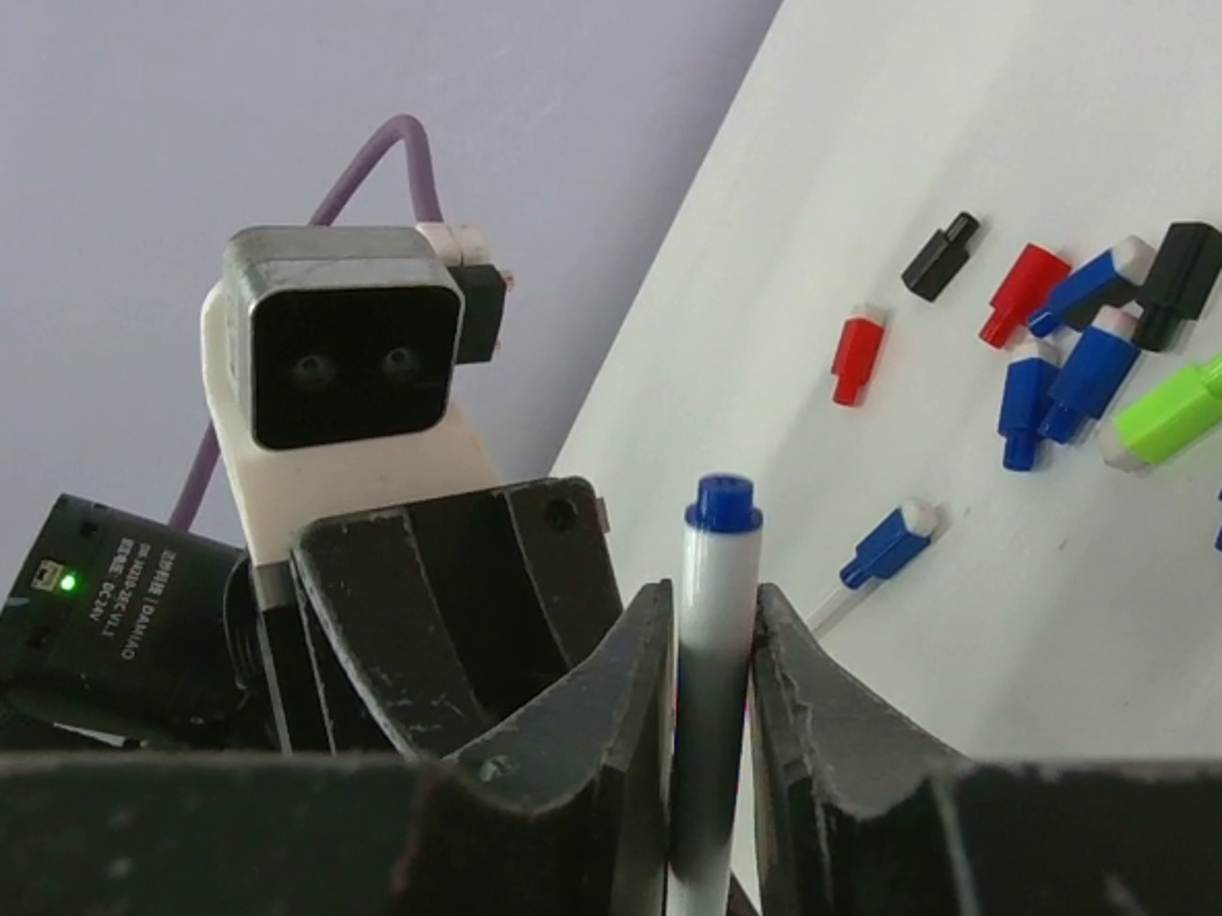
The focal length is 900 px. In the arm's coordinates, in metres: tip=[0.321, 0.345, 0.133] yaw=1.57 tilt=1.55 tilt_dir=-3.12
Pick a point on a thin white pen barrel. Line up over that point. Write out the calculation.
Thin white pen barrel: pixel (720, 557)
Where the gripper would land: (1162, 755)
Error right in the picture ≈ 0.031 m (measured in the arm's xy plane; from this camera angle, the point appears left of the landing spot)
Error up in the picture ≈ -0.015 m (measured in the arm's xy plane; from this camera angle, the point appears above the landing spot)
Picture right, in the arm's axes = (cos(yaw), sin(yaw)) = (cos(1.57), sin(1.57)) = (0.001, 1.000)
Picture up, in the arm's axes = (-sin(yaw), cos(yaw)) = (-1.000, 0.001)
Move = error right × picture right + error up × picture up = 0.031 × (0.001, 1.000) + (-0.015) × (-1.000, 0.001) = (0.015, 0.031) m
Target = tip + move = (0.321, 0.345) + (0.015, 0.031) = (0.336, 0.376) m
Length of the move = √(0.015² + 0.031²) = 0.034 m
Lined up before the move (within 0.02 m)? 0.034 ≥ 0.02, so no
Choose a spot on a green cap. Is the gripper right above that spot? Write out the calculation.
Green cap: pixel (1177, 412)
Where the gripper would land: (1162, 755)
Error right in the picture ≈ 0.038 m
Error up in the picture ≈ 0.072 m
Picture right, in the arm's axes = (cos(yaw), sin(yaw)) = (cos(1.57), sin(1.57)) = (0.001, 1.000)
Picture up, in the arm's axes = (-sin(yaw), cos(yaw)) = (-1.000, 0.001)
Move = error right × picture right + error up × picture up = 0.038 × (0.001, 1.000) + 0.072 × (-1.000, 0.001) = (-0.072, 0.038) m
Target = tip + move = (0.321, 0.345) + (-0.072, 0.038) = (0.249, 0.383) m
Length of the move = √((-0.072)² + 0.038²) = 0.081 m
Lined up (within 0.02 m)? 0.081 ≥ 0.02, so no
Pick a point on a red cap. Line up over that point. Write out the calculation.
Red cap: pixel (1036, 273)
Where the gripper would land: (1162, 755)
Error right in the picture ≈ 0.014 m (measured in the arm's xy plane; from this camera angle, the point appears left of the landing spot)
Error up in the picture ≈ 0.150 m
Picture right, in the arm's axes = (cos(yaw), sin(yaw)) = (cos(1.57), sin(1.57)) = (0.001, 1.000)
Picture up, in the arm's axes = (-sin(yaw), cos(yaw)) = (-1.000, 0.001)
Move = error right × picture right + error up × picture up = 0.014 × (0.001, 1.000) + 0.150 × (-1.000, 0.001) = (-0.150, 0.014) m
Target = tip + move = (0.321, 0.345) + (-0.150, 0.014) = (0.171, 0.359) m
Length of the move = √((-0.150)² + 0.014²) = 0.151 m
Lined up before the move (within 0.02 m)? 0.151 ≥ 0.02, so no
